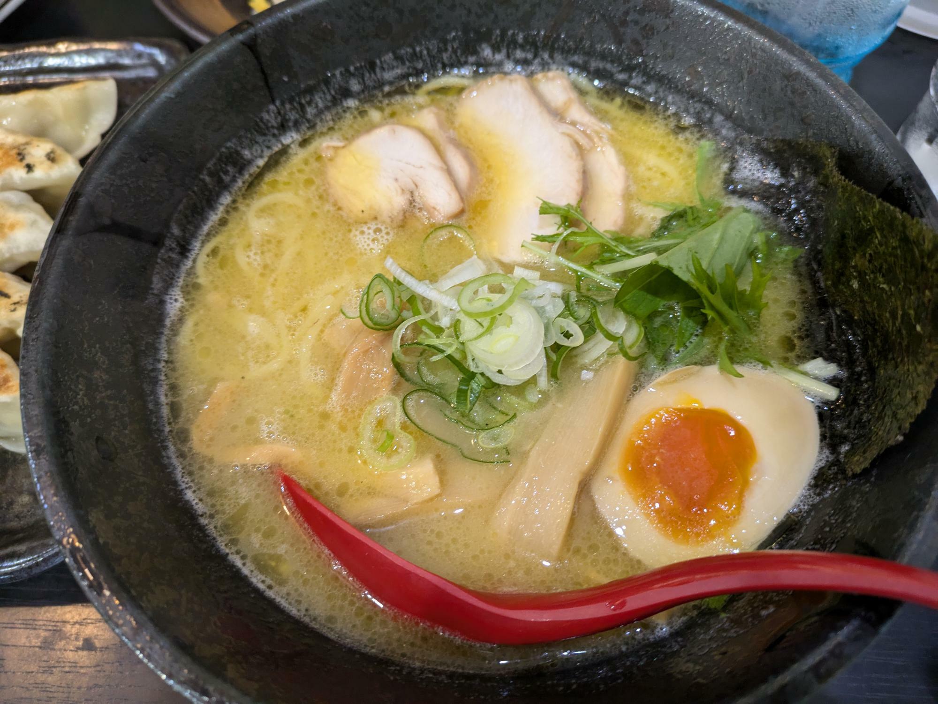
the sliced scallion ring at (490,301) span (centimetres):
1.7
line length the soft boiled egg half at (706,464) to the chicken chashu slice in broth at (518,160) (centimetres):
9.5
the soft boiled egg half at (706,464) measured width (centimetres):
4.3
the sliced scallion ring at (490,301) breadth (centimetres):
0.9
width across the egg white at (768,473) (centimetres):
4.3
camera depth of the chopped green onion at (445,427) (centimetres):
16.3
